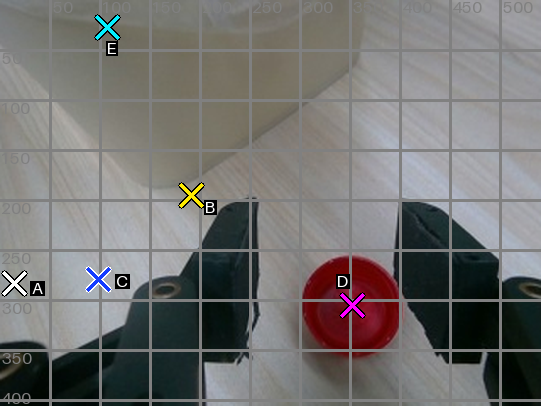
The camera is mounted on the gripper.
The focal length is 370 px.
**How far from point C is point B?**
1.9 inches

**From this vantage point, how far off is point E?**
3.8 inches

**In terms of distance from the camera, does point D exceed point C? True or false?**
false

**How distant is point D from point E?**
4.4 inches

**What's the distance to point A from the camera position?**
6.1 inches

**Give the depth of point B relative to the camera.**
6.4 inches

